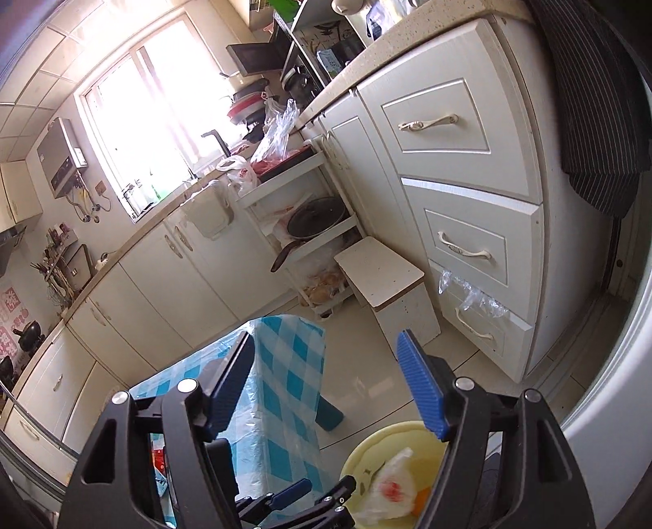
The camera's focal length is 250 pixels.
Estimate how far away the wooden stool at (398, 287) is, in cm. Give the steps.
Physical span ~ 17.0 cm
Edges: (370, 306), (424, 272)
Span in the image = sqrt((424 - 370)**2 + (306 - 272)**2) = 64 px
Distance from the camera = focal length * physical span / span in the image = 250 * 17.0 / 64 = 66.4 cm
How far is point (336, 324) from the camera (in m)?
1.041
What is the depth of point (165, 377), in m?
0.488
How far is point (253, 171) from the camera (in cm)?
88.4
